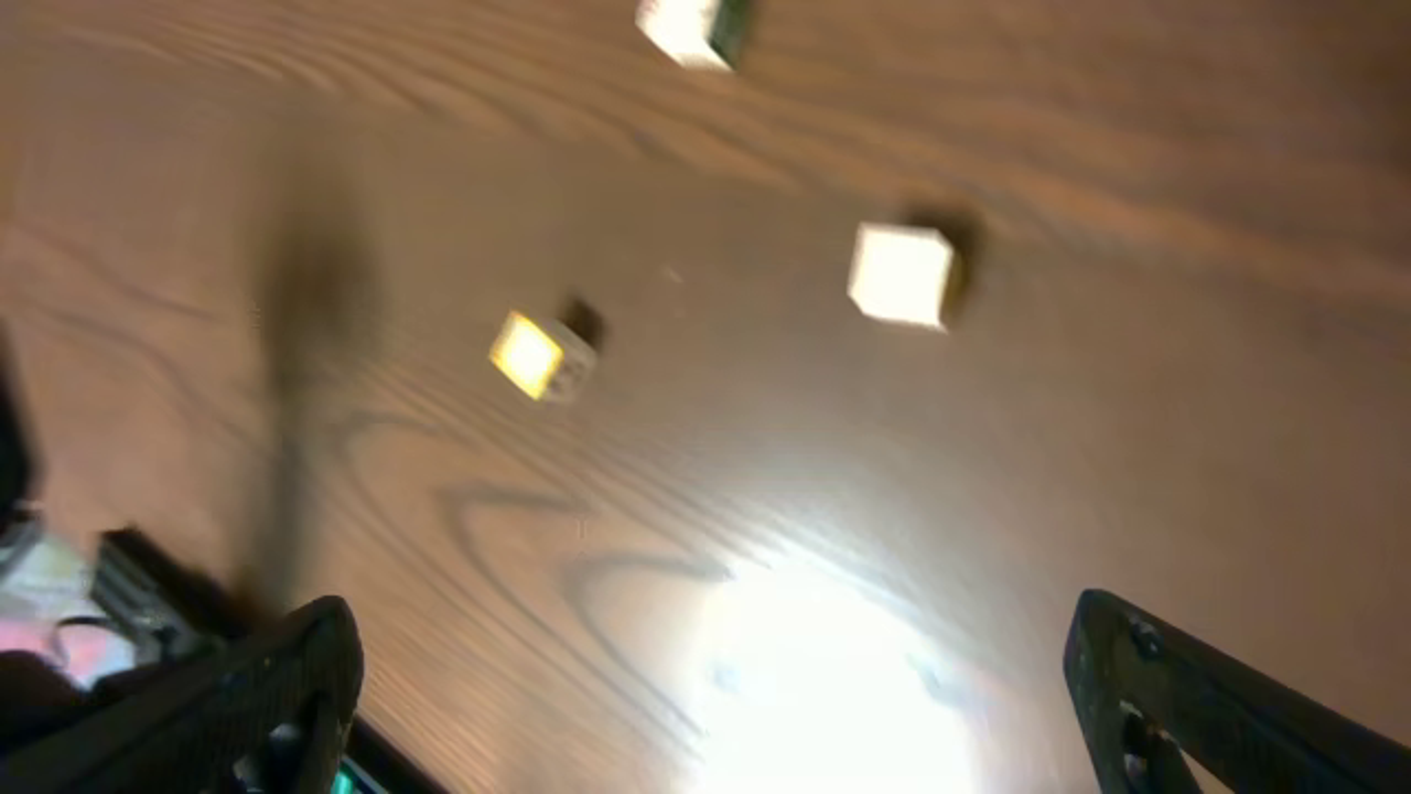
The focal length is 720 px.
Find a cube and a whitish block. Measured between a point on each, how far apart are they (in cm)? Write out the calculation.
Cube: at (545, 360), depth ≈ 35.0 cm
Whitish block: at (905, 254), depth ≈ 27.1 cm
Gap in the image plane ≈ 15.7 cm
Depth gap = 35.0 − 27.1 = 7.9 cm
Distance = √(gap in the image plane² + depth gap²) = √(15.7² + 7.9²) = 17.6 cm
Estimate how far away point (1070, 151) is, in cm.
27.1
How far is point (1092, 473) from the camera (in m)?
0.266
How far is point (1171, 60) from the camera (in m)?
0.256
